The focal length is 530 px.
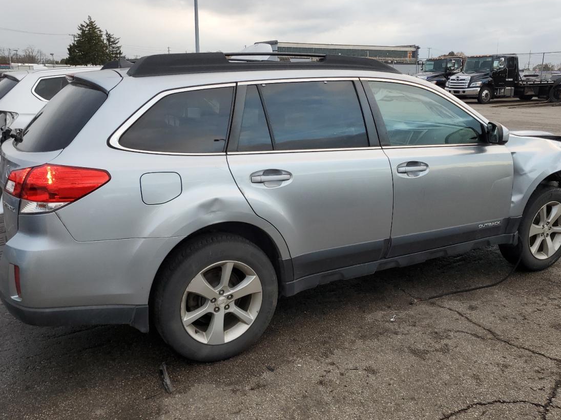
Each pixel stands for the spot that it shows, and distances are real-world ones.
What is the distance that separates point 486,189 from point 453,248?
0.53m

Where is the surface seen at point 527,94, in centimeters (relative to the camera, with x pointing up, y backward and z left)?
(674, -3067, -1447)

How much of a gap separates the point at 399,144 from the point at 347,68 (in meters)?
0.66

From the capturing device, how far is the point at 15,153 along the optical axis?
3.14 meters

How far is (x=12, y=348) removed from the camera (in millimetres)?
3450

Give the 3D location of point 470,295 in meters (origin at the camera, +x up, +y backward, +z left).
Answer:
(-0.68, -4.18, -1.51)

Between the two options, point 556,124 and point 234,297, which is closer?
point 234,297

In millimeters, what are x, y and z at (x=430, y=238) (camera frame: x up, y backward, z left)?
(-212, -3895, -1109)

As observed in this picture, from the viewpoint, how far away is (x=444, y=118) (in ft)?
13.4

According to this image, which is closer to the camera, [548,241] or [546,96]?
[548,241]

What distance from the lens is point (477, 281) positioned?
4.47 m

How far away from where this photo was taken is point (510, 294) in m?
4.20

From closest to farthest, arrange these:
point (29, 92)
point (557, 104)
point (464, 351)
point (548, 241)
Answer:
point (464, 351)
point (548, 241)
point (29, 92)
point (557, 104)

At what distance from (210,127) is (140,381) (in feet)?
4.97

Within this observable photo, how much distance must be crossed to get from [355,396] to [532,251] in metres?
2.48

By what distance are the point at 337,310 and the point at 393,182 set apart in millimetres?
1066

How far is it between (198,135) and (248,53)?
76 cm

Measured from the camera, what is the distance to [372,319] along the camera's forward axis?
3796 millimetres

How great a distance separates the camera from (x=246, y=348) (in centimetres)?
328

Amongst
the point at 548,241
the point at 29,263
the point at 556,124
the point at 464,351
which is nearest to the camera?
the point at 29,263

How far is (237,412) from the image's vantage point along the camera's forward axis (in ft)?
9.06

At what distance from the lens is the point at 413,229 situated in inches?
149

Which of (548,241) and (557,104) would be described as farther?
(557,104)
